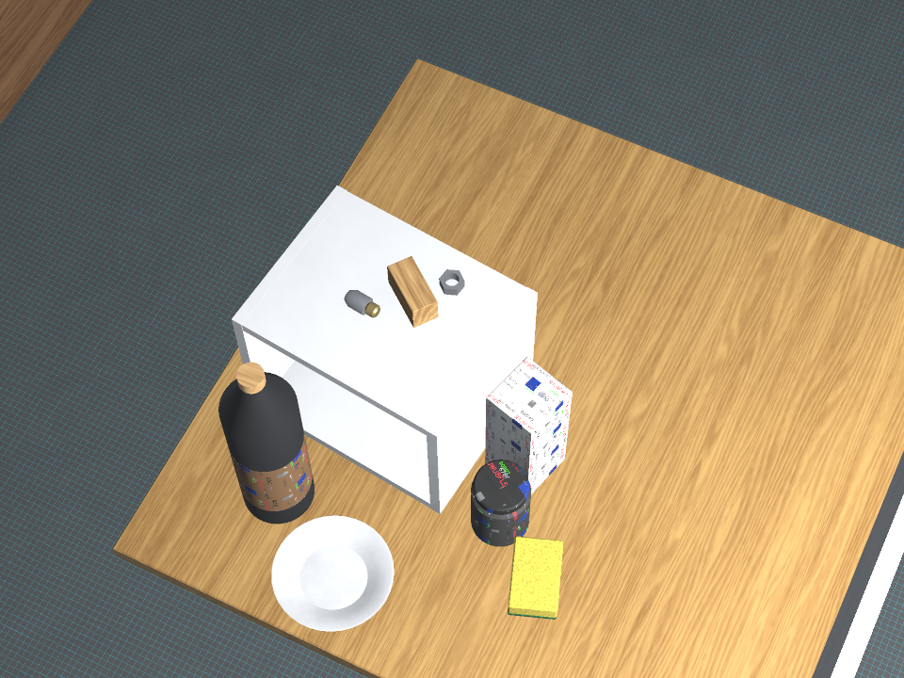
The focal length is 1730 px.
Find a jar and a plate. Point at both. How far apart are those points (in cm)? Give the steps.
Jar: pixel (500, 503), depth ≈ 199.0 cm
Plate: pixel (332, 573), depth ≈ 206.5 cm
Difference in the image plane ≈ 21.8 cm
Depth difference = 206.5 - 199.0 = 7.5 cm
Straight-line distance = sqrt(difference in the image plane^2 + depth difference^2) = sqrt(21.8^2 + 7.5^2) = 23.1 cm
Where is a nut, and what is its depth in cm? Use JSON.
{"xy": [449, 276], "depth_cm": 199.8}
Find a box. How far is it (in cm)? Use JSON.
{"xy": [528, 421], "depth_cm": 195.4}
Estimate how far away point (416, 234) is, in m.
2.03
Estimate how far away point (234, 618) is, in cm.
268.3
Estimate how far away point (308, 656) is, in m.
2.65
